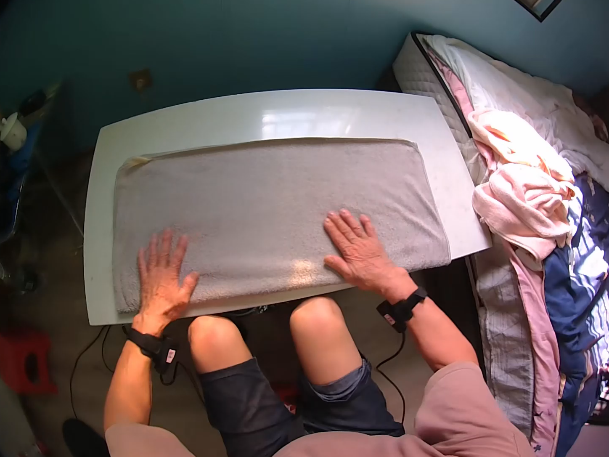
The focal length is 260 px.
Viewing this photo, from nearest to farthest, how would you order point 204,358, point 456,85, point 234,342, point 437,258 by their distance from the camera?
point 204,358 < point 234,342 < point 437,258 < point 456,85

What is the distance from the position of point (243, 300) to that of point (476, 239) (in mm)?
548

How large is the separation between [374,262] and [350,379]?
21.4 cm

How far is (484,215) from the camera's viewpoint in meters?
0.518

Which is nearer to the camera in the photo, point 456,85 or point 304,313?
point 304,313

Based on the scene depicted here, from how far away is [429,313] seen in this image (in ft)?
1.211

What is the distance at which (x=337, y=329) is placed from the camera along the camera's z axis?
0.412 m

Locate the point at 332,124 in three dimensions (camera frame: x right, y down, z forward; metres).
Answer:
(0.167, -0.647, 1.514)

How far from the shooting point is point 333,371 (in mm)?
396

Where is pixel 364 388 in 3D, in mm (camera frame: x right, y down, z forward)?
(104, 290, 394)

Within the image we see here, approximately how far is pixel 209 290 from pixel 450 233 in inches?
20.46

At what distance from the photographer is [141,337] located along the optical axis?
0.318 m

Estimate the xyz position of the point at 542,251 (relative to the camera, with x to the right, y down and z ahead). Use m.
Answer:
(0.544, 0.050, 0.403)

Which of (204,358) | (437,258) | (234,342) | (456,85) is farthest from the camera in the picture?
(456,85)

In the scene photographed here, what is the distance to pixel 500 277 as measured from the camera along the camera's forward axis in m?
0.510

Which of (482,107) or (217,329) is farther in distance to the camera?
(482,107)

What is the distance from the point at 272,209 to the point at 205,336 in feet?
0.851

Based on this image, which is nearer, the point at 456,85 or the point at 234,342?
the point at 234,342

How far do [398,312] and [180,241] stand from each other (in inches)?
16.08

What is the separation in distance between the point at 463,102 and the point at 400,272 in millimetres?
534

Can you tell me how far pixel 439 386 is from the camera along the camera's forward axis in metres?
0.277

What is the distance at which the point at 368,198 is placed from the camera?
1.680 ft

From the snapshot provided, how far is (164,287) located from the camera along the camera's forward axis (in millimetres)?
385
